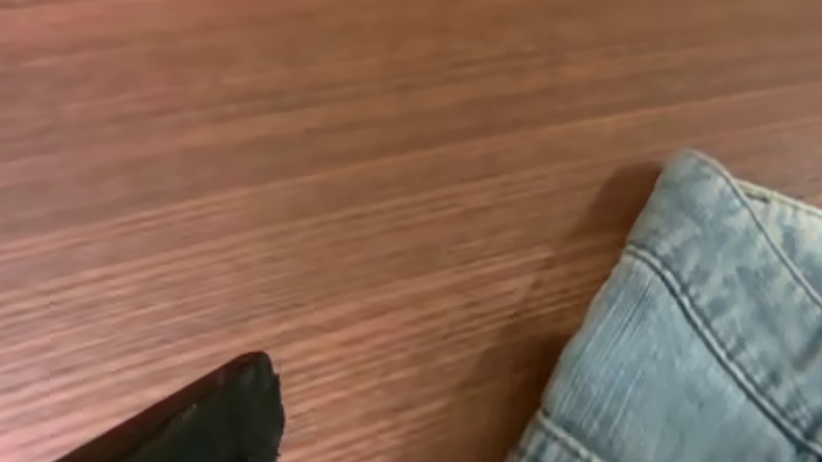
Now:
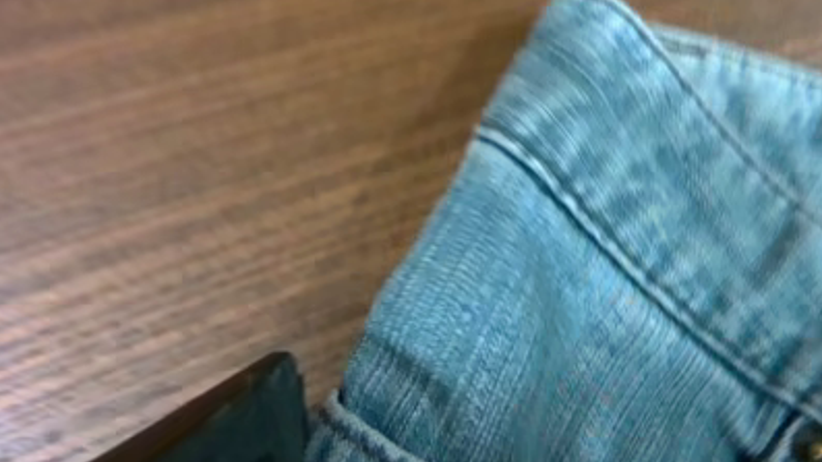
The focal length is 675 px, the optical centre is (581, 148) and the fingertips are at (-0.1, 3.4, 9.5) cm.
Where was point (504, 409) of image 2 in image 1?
[641, 436]
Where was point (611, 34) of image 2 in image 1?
[717, 189]
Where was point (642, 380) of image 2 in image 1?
[720, 428]
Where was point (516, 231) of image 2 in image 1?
[656, 317]
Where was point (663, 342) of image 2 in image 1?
[736, 403]
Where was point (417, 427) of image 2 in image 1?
[591, 439]
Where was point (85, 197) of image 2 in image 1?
[360, 270]
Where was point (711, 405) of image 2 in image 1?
[765, 450]
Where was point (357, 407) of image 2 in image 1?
[556, 421]
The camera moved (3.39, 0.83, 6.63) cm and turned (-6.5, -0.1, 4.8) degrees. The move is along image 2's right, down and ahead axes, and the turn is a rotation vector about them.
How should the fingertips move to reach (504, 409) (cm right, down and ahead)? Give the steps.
In image 1: (641, 436)
Lens distortion: small
With the camera's turn undone = (641, 436) rotated by (6.5, 0.1, -4.8) degrees = (660, 344)
Shift in x = 660 − 504 = 156 px
Pixels from centre = 660 − 581 = 79 px
Depth = (focal length × move right − pixels from centre × move ahead) / shift = (675 × 3.39 − 79 × 6.63) / 156 = (2288.25 − 523.77) / 156 = 1764.48 / 156 = 11.3 cm
Right of the camera = (x − centre x) × depth / focal length = (504 − 581) × 11.3 / 675 = -1.3 cm
Down from the camera = (y − centre y) × depth / focal length = (409 − 148) × 11.3 / 675 = 4.4 cm
From the fingertips = (right, down, depth) − fingertips = (-1.3, 4.4, 11.3) − (-0.1, 3.4, 9.5) = (-1.2, 1.0, 1.8) cm
Would the fingertips close on that exact spot? maybe
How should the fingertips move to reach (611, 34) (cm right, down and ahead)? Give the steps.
In image 1: (717, 189)
Lens distortion: small
With the camera's turn undone = (717, 189) rotated by (6.5, 0.1, -4.8) degrees = (718, 101)
Shift in x = 718 − 611 = 107 px
Pixels from centre = 718 − 581 = 137 px
Depth = (focal length × move right − pixels from centre × move ahead) / shift = (675 × 3.39 − 137 × 6.63) / 107 = (2288.25 − 908.31) / 107 = 1379.94 / 107 = 12.9 cm
Right of the camera = (x − centre x) × depth / focal length = (611 − 581) × 12.9 / 675 = 0.6 cm
Down from the camera = (y − centre y) × depth / focal length = (34 − 148) × 12.9 / 675 = -2.2 cm
From the fingertips = (right, down, depth) − fingertips = (0.6, -2.2, 12.9) − (-0.1, 3.4, 9.5) = (0.7, -5.6, 3.4) cm
Would the fingertips close on that exact spot? no
